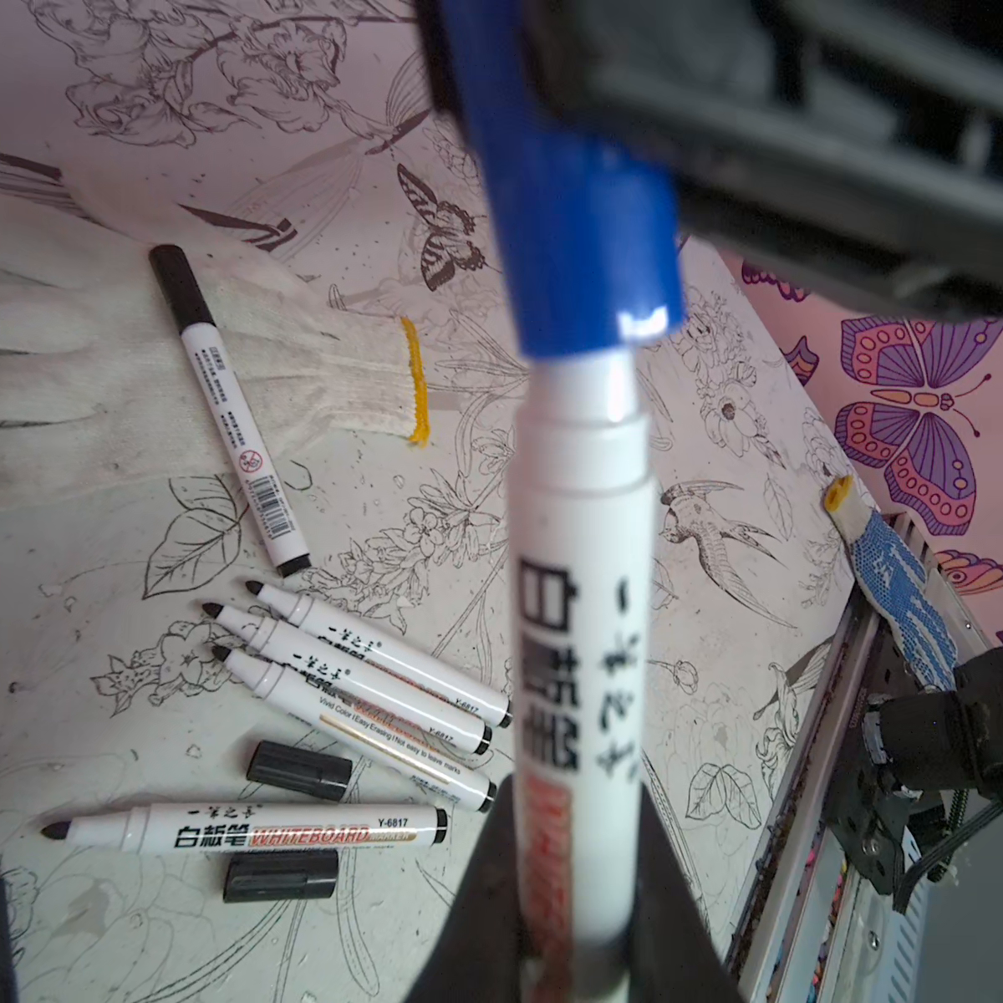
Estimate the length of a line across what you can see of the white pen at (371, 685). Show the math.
Physical span ≈ 12.6 cm
Opposite edges: (203, 606), (490, 742)
Span in the image = √((490 - 203)² + (742 - 606)²) = 318 px
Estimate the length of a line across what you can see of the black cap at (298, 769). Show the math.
Physical span ≈ 3.5 cm
Opposite edges: (251, 758), (349, 782)
Span in the image = √((349 - 251)² + (782 - 758)²) = 101 px
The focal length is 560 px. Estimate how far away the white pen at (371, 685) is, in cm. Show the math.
Depth = focal length · physical span / span in the image = 560 · 12.6 / 318 = 22.2 cm
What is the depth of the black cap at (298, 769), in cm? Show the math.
Depth = focal length · physical span / span in the image = 560 · 3.5 / 101 = 19.4 cm
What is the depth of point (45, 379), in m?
0.201
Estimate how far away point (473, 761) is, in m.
0.258
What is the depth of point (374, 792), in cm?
22.9
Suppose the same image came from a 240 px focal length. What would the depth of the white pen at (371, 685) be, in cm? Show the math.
Depth = focal length · physical span / span in the image = 240 · 12.6 / 318 = 9.5 cm
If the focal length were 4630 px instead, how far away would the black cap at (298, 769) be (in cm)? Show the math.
Depth = focal length · physical span / span in the image = 4630 · 3.5 / 101 = 160.4 cm
